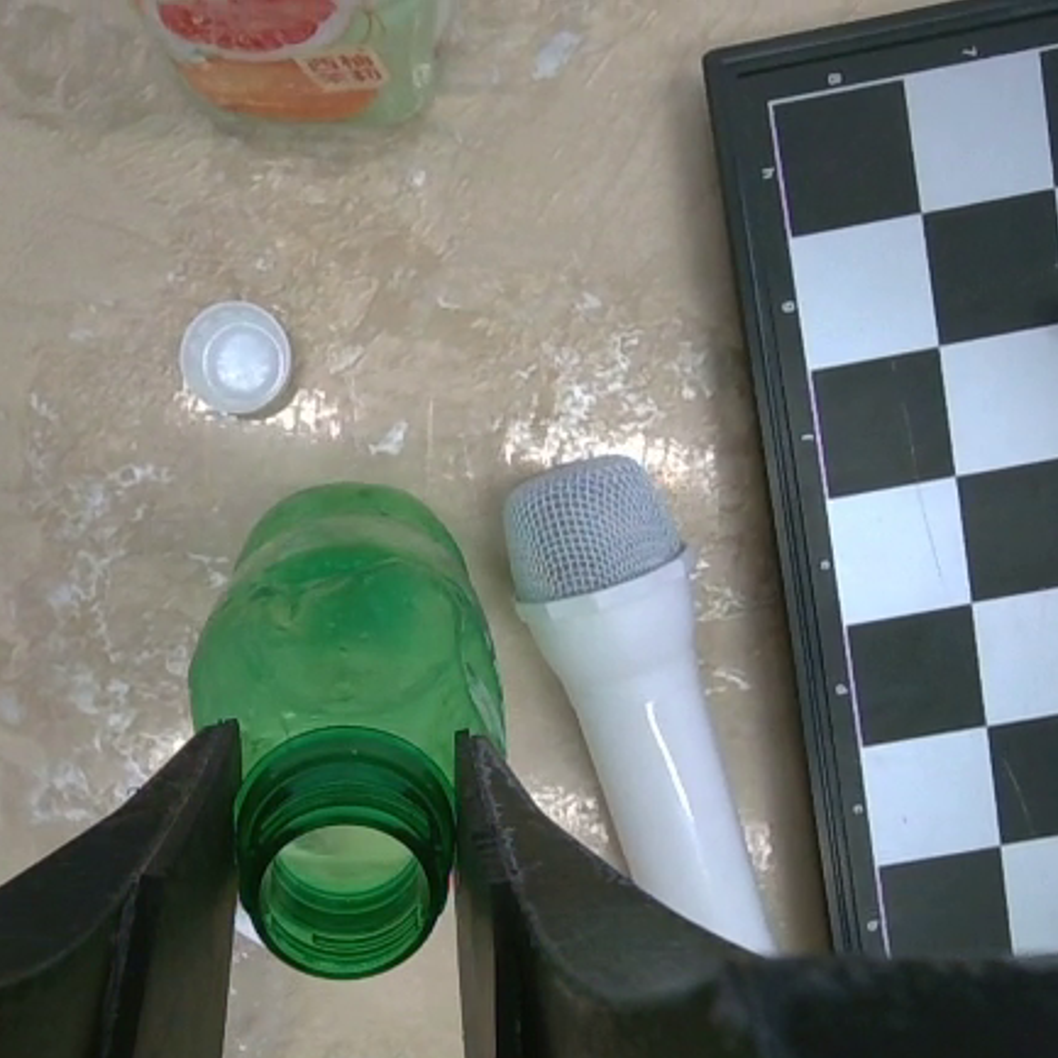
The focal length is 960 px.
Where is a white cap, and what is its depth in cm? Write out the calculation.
Position in the image: (233, 355)
Opposite edges: (197, 318), (278, 399)
Span in the image = √((278 - 197)² + (399 - 318)²) = 115 px
Real span ≈ 3.2 cm
Depth = focal length · real span / span in the image = 960 · 3.2 / 115 = 26.7 cm
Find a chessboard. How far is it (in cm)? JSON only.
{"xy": [946, 172], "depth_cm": 25.1}
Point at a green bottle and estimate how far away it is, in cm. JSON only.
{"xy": [343, 643], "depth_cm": 15.6}
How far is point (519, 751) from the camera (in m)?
0.291
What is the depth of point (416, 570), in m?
0.174
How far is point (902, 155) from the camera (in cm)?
25.1
